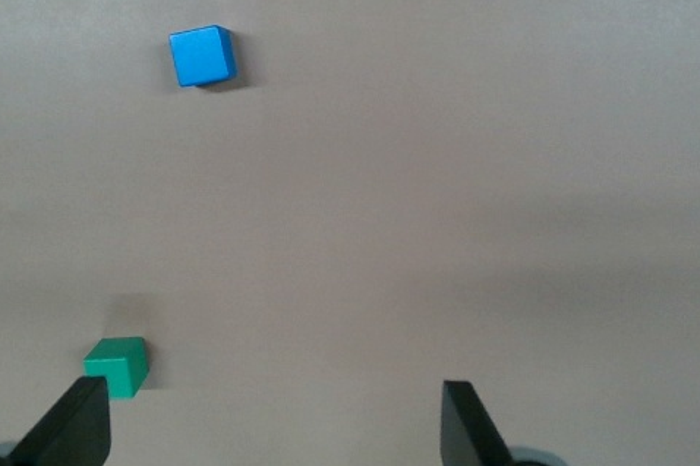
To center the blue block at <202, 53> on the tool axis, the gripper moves 9.3 cm to the left and 14.2 cm up.
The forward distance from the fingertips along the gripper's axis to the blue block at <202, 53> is 38.4 cm.
